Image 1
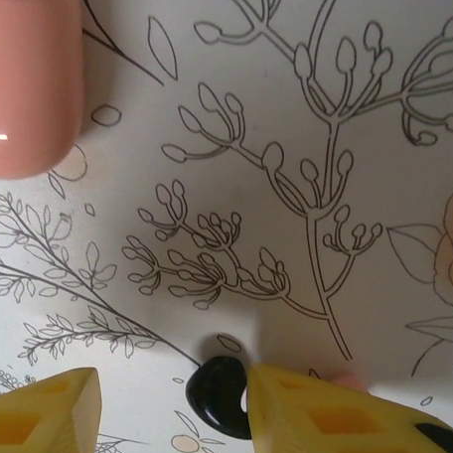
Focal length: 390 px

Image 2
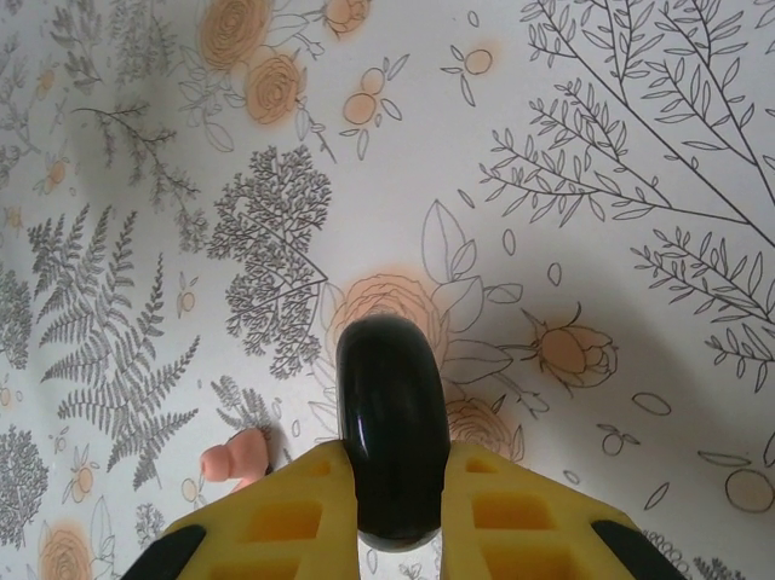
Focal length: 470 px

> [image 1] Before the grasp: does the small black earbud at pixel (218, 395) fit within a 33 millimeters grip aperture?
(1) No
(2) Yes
2
